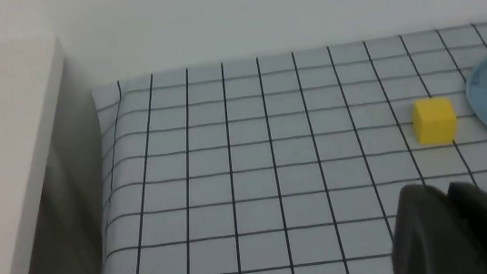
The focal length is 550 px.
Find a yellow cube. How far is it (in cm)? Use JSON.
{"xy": [435, 120], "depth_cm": 59.7}
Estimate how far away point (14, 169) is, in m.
0.55
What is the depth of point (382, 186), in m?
0.58
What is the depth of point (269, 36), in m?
0.76
